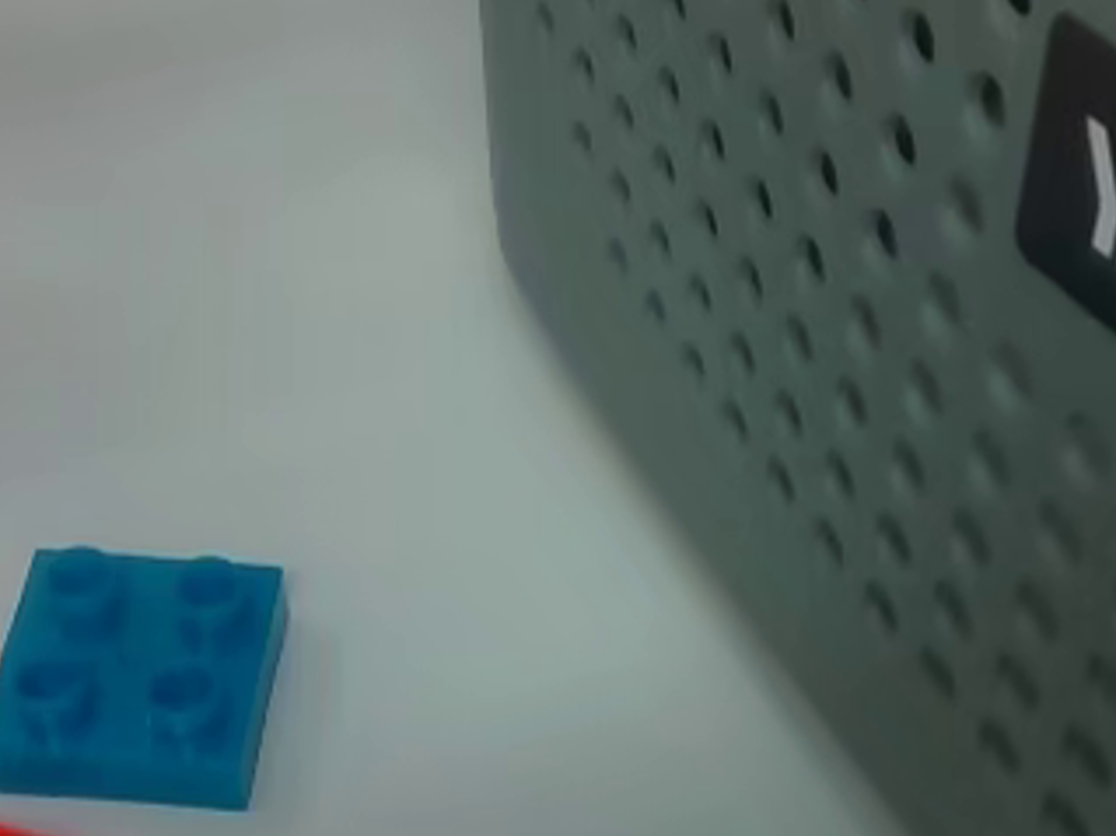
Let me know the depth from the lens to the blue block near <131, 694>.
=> 24.7 centimeters
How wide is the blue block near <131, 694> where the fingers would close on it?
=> 3.1 centimeters
